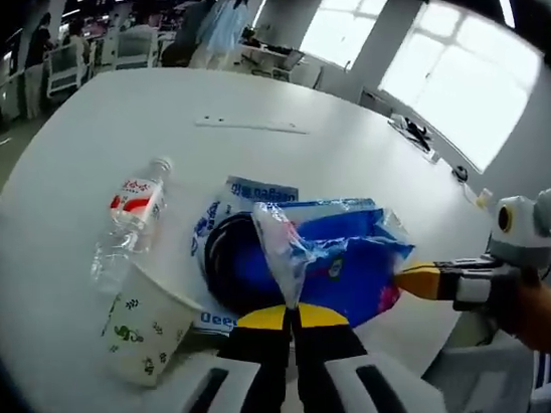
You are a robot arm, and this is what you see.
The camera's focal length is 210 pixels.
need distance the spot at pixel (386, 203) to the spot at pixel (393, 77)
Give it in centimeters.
280.0 cm
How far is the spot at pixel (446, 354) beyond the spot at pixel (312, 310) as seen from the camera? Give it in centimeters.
8.1 cm
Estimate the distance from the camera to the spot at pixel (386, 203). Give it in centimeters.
42.7 cm
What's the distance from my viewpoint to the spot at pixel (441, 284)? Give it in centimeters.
13.1 cm
